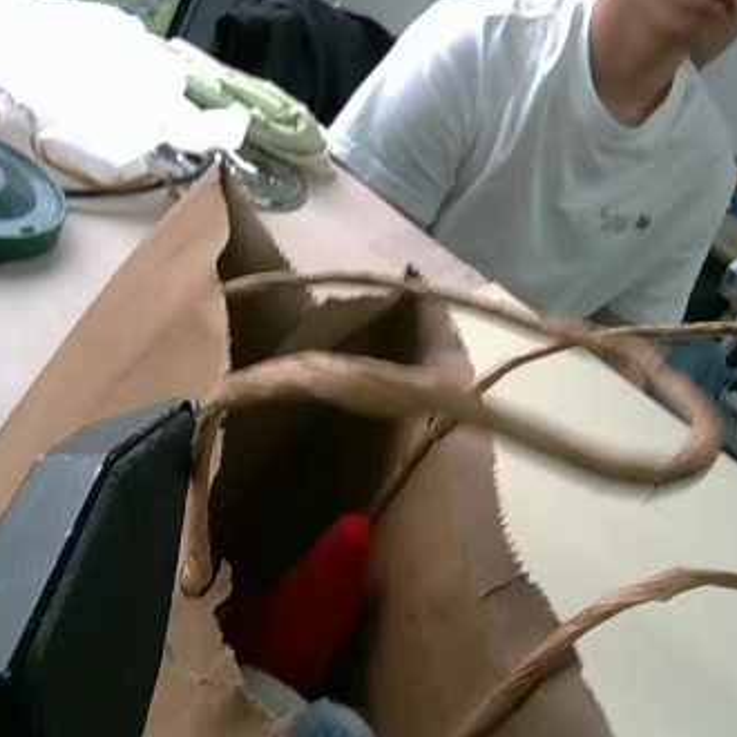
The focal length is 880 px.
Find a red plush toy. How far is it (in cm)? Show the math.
Position in the image: (286, 633)
Endpoints: (262, 668), (356, 514)
Size in the image = sqrt((356 - 262)**2 + (668 - 514)**2) = 180 px
True size ~ 4.8 cm
Distance = focal length * true size / size in the image = 880 * 4.8 / 180 = 23.5 cm
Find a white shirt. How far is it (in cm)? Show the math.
Position in the image: (481, 126)
Endpoints: (406, 31), (702, 258)
Size in the image = sqrt((702 - 406)**2 + (258 - 31)**2) = 373 px
True size ~ 40.9 cm
Distance = focal length * true size / size in the image = 880 * 40.9 / 373 = 96.5 cm
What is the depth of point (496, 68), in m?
0.901
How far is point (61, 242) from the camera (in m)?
0.456
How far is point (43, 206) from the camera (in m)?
0.448
